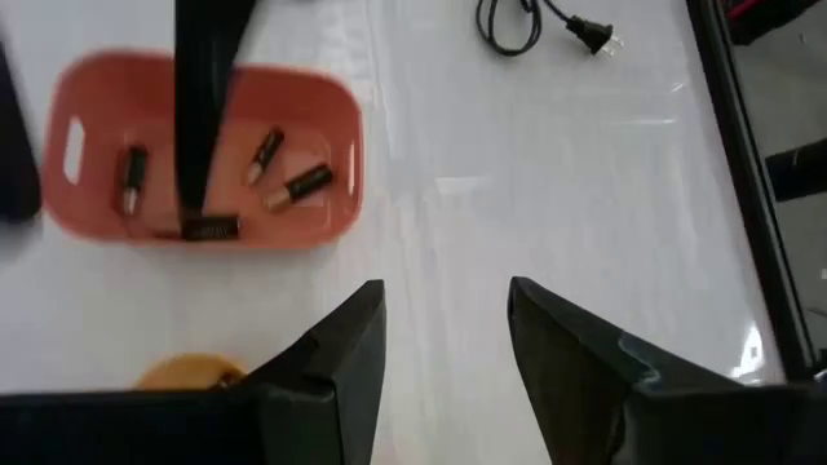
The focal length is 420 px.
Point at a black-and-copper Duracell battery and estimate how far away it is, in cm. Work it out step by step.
Pixel: (317, 176)
Edges: (265, 206), (330, 170)
Size in the image = √((330 − 265)² + (206 − 170)²) = 74 px
True size ≈ 4.8 cm
Depth = focal length × true size ÷ size in the image = 420 × 4.8 ÷ 74 = 27.2 cm
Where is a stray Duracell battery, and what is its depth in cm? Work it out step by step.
Pixel: (136, 163)
Edges: (129, 215), (139, 146)
Size in the image = √((139 − 129)² + (215 − 146)²) = 70 px
True size ≈ 4.3 cm
Depth = focal length × true size ÷ size in the image = 420 × 4.3 ÷ 70 = 25.8 cm
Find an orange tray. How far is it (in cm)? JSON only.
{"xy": [113, 103], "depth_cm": 23.8}
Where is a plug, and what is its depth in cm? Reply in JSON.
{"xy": [592, 32], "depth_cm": 36.3}
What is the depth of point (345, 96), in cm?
24.8
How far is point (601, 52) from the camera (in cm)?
38.5
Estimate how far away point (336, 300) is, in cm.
27.9
